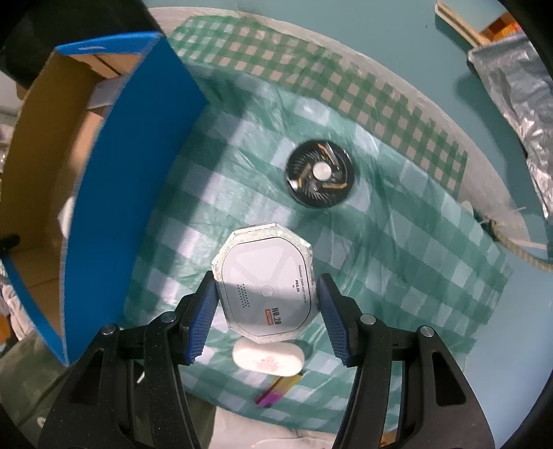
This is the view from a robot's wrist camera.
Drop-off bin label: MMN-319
(1) Estimate the true distance between the spot at (319, 179) and the spot at (268, 357).
Solution: 6.7 inches
(2) I want the one farther from the camera, the point at (162, 128) or the spot at (276, 394).
Solution: The spot at (276, 394)
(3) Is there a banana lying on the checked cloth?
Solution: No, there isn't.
(4) From where this photo was taken, how far away is the spot at (397, 276)?
Solution: 7.5 inches
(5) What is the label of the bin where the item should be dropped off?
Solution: MMN-319
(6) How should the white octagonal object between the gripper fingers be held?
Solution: Gently, by its opposite sides.
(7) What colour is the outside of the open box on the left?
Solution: The outside of the box is blue.
